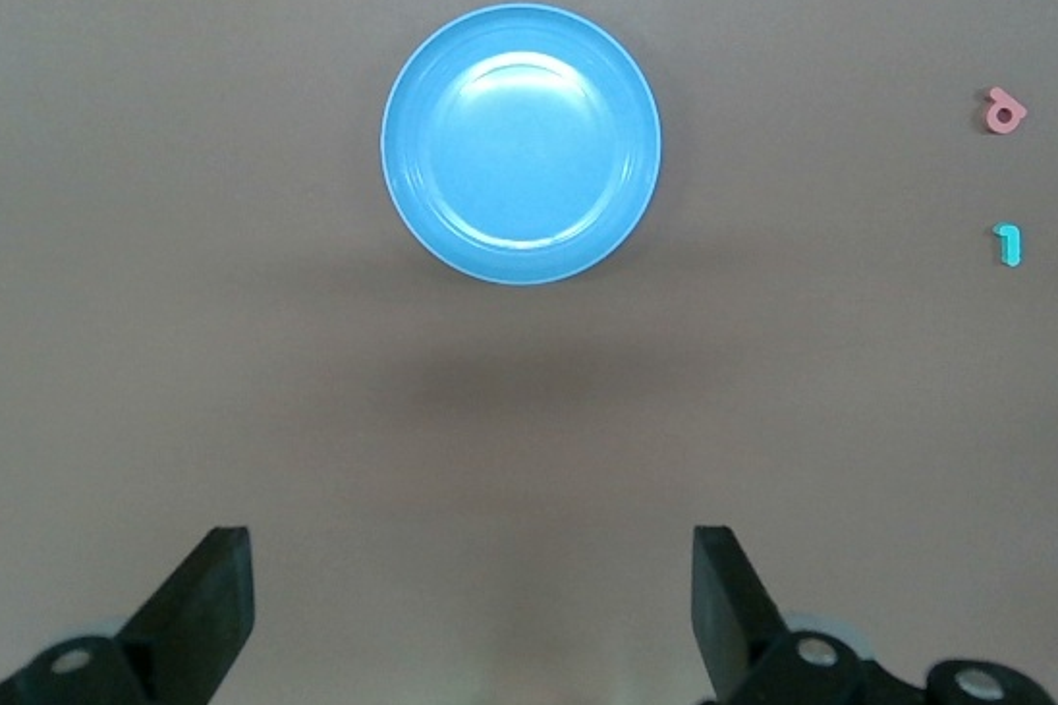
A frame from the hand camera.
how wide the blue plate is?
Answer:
19.5 cm
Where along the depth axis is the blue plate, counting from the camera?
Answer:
53.8 cm
